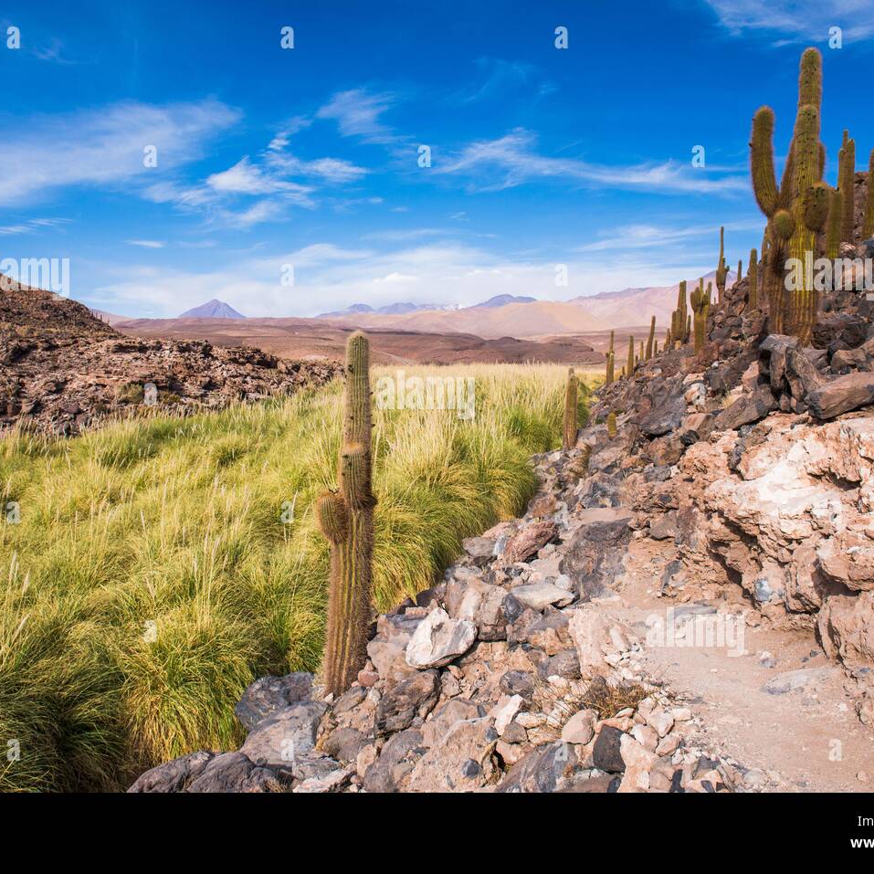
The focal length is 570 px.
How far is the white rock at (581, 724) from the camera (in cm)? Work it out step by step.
Edges: (562, 727), (596, 727)
True size ≈ 15.7 cm
Size in pixels = 596 - 562 = 34 px
Depth = focal length * true size / size in pixels = 570 * 15.7 / 34 = 263.2 cm
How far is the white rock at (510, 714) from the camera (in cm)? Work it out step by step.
Edges: (521, 696), (495, 729)
True size ≈ 21.6 cm
Size in pixels = sqrt((521 - 495)^2 + (729 - 696)^2) = 42 px
Depth = focal length * true size / size in pixels = 570 * 21.6 / 42 = 293.1 cm
